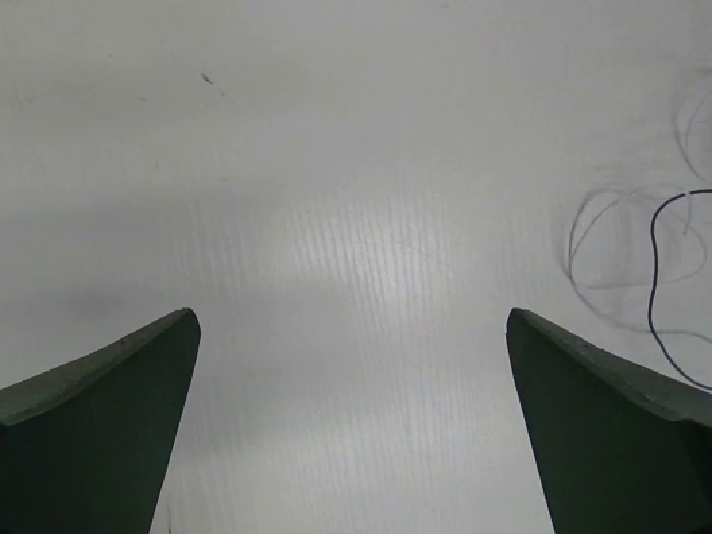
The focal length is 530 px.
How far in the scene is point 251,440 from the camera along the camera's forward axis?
10.59 inches

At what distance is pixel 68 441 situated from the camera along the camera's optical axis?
84 mm

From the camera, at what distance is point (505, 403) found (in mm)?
295

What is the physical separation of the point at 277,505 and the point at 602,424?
0.718 feet

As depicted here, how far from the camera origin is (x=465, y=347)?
0.950 ft

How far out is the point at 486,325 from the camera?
0.292m

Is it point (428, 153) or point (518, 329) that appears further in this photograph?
point (428, 153)

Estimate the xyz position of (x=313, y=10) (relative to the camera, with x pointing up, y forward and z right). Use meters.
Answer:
(0.133, 0.271, -0.022)

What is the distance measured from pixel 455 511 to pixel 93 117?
0.908ft

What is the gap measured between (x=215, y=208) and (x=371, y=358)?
4.38 inches

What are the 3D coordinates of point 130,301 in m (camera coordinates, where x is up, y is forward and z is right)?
(-0.017, 0.257, -0.110)

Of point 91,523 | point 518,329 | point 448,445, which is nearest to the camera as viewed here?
point 91,523

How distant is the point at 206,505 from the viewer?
0.266 m

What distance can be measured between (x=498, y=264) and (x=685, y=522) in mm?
228

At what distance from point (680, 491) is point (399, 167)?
0.226m

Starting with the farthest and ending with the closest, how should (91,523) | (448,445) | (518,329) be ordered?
(448,445) > (518,329) > (91,523)

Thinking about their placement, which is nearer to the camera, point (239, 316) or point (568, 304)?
point (239, 316)

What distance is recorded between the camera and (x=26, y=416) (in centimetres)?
7.6

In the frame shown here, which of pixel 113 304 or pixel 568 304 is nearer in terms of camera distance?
pixel 113 304

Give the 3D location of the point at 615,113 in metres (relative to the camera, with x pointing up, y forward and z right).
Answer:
(0.089, 0.305, 0.151)

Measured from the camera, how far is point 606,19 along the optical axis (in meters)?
0.303

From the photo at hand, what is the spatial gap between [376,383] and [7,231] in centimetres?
19.5

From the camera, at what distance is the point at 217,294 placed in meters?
0.264
